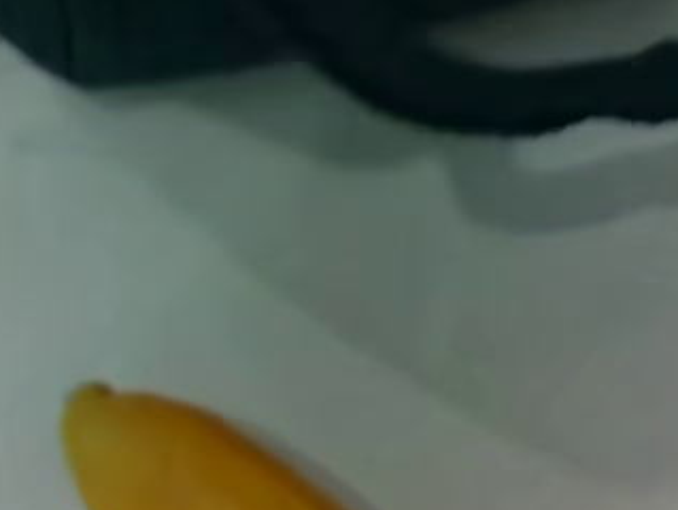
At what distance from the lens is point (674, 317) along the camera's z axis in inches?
11.11

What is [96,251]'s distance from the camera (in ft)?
1.048

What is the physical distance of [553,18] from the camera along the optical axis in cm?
30.5

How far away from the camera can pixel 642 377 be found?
0.278 m

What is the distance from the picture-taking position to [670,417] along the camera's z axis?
273 millimetres
